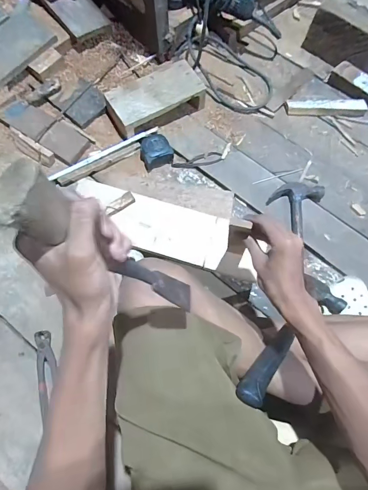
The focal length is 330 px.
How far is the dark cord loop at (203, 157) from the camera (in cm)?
78.1
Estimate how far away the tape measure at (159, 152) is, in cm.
76.4
